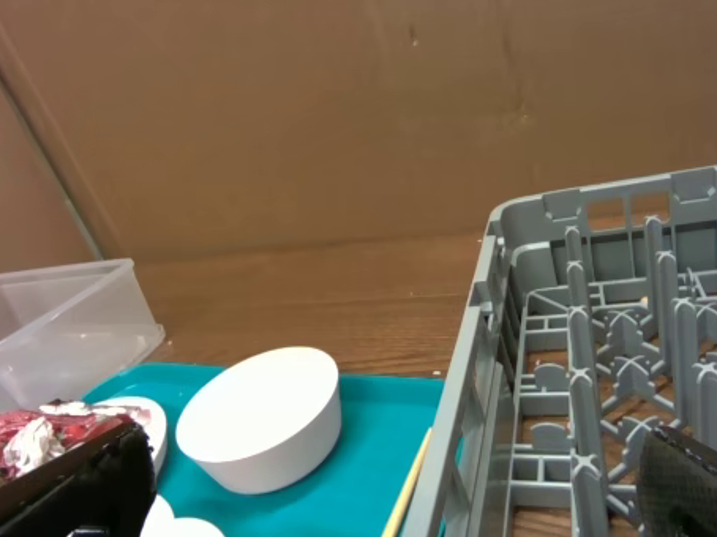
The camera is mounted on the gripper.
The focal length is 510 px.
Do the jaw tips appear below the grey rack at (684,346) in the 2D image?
Yes.

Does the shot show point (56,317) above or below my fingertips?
Above.

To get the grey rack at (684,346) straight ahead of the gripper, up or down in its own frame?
Down.

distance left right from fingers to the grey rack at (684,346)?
Right 15.2 cm.

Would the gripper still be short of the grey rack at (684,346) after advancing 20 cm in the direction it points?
No.

